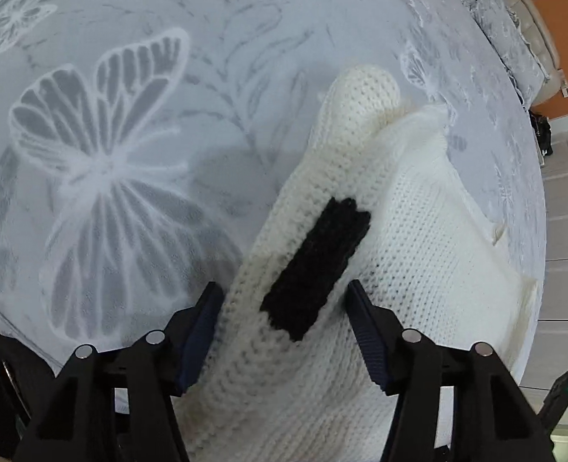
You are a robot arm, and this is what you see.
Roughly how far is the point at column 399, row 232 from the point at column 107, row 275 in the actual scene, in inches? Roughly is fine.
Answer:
~6 inches
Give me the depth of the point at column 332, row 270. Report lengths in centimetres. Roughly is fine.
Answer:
~11 centimetres
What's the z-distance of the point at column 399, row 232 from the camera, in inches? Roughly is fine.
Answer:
~6 inches
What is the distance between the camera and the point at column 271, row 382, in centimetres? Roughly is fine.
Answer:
~10 centimetres
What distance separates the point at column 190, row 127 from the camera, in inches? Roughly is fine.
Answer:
~4 inches
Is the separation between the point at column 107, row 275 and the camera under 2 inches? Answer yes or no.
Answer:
No
